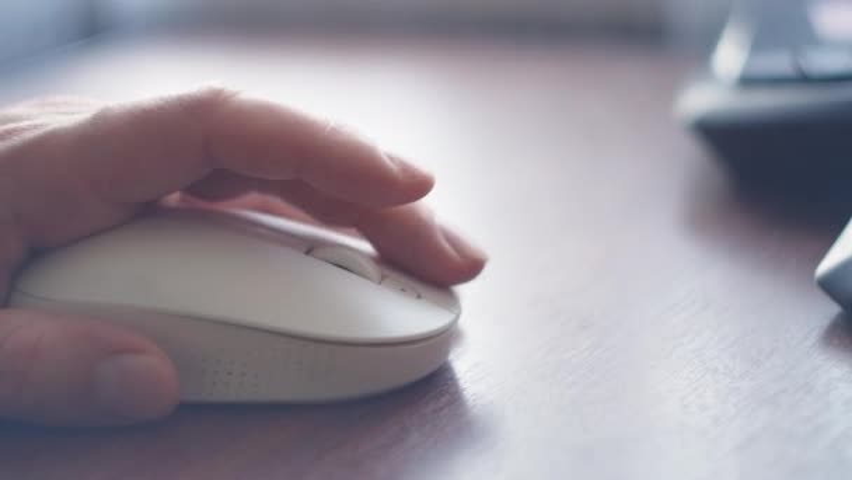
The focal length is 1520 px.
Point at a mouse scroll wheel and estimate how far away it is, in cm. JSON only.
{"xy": [348, 261], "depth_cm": 35.9}
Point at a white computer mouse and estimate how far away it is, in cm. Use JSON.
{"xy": [254, 306], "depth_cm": 33.5}
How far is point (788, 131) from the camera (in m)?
0.44
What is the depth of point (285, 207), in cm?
40.0
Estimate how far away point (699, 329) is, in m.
0.37
